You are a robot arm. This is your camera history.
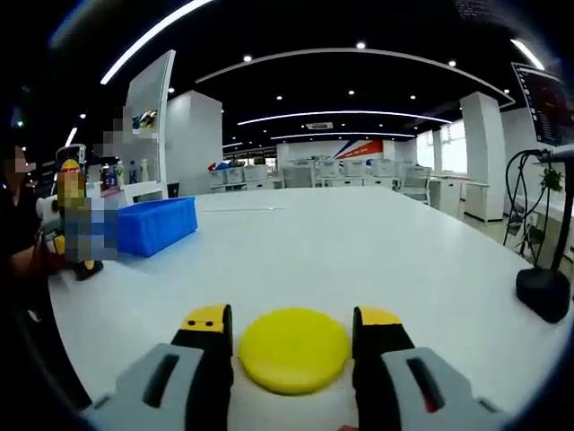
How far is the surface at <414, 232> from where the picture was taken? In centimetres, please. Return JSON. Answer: {"answer_cm": 29}
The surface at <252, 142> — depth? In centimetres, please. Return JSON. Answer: {"answer_cm": 547}
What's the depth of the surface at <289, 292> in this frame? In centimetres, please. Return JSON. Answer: {"answer_cm": 17}
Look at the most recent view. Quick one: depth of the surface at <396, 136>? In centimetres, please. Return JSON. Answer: {"answer_cm": 527}
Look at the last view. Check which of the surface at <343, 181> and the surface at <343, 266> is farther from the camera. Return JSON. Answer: {"answer": "surface at <343, 181>"}
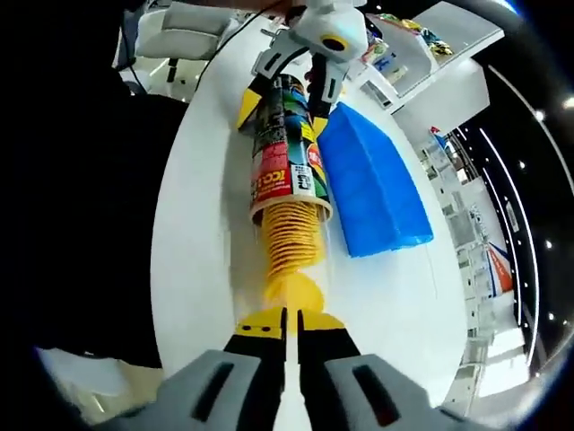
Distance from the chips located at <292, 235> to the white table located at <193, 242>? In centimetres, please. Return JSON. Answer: {"answer_cm": 8}
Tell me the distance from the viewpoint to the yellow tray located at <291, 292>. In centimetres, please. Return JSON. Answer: {"answer_cm": 12}
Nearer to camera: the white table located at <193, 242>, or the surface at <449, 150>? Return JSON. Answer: {"answer": "white table located at <193, 242>"}
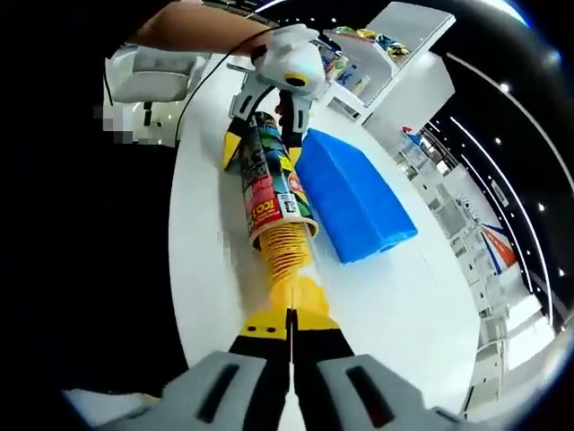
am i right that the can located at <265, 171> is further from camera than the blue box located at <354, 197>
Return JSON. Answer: {"answer": false}
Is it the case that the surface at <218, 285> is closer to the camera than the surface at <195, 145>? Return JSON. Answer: {"answer": true}
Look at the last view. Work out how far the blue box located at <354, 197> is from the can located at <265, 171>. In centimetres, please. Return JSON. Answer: {"answer_cm": 12}
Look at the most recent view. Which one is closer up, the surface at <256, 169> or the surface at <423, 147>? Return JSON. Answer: {"answer": "surface at <256, 169>"}
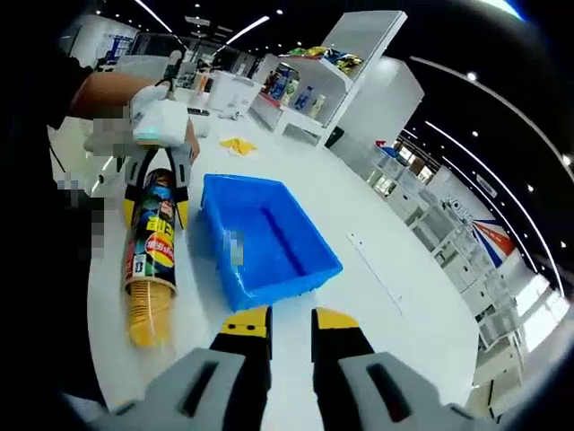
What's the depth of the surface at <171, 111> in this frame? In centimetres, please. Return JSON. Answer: {"answer_cm": 17}
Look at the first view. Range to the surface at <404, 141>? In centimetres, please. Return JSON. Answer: {"answer_cm": 541}
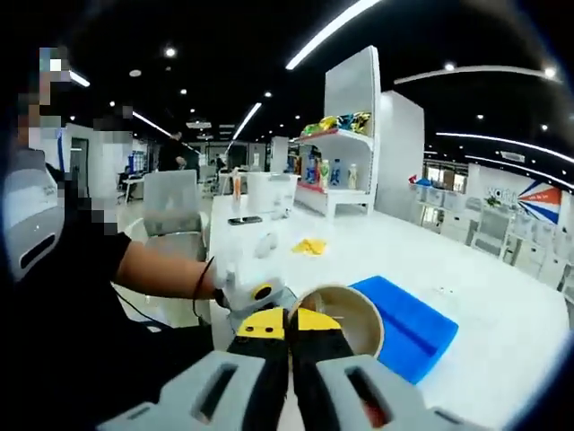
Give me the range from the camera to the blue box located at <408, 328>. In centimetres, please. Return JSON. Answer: {"answer_cm": 29}
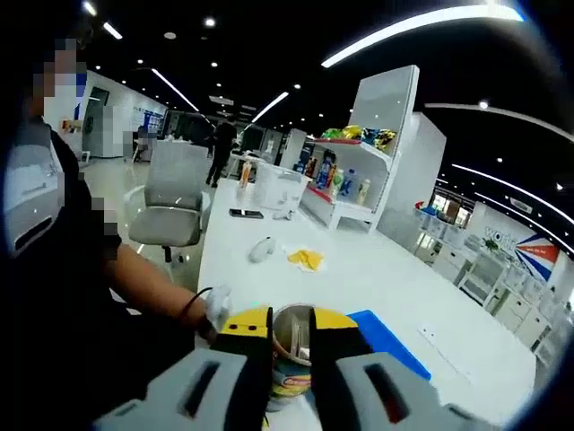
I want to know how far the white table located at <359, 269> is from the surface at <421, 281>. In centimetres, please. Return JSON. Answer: {"answer_cm": 36}
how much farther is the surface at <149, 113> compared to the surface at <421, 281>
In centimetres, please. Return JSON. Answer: {"answer_cm": 368}
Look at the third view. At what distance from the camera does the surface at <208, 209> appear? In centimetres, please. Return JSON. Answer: {"answer_cm": 19}
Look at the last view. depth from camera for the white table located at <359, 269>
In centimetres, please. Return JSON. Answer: {"answer_cm": 71}
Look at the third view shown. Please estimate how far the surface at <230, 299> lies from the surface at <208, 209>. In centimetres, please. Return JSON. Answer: {"answer_cm": 10}
